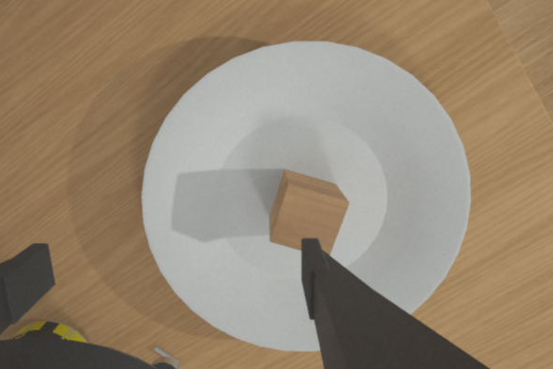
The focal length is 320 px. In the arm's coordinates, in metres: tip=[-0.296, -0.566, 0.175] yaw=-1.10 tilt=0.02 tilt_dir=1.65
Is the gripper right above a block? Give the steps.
Block: pixel (306, 211)
Where the gripper would land: (216, 182)
Gap right in the picture ≈ 0.059 m
Gap up in the picture ≈ -0.008 m
Picture right, in the arm's axes = (cos(yaw), sin(yaw)) = (cos(-1.10), sin(-1.10)) = (0.454, -0.891)
Picture up, in the arm's axes = (-sin(yaw), cos(yaw)) = (0.891, 0.454)
Move = gap right × picture right + gap up × picture up = 0.059 × (0.454, -0.891) + (-0.008) × (0.891, 0.454) = (0.020, -0.056) m
Target = tip + move = (-0.296, -0.566) + (0.020, -0.056) = (-0.276, -0.622) m
Length of the move = √(0.020² + (-0.056)²) = 0.059 m
Lined up (within 0.02 m)? 0.059 ≥ 0.02, so no
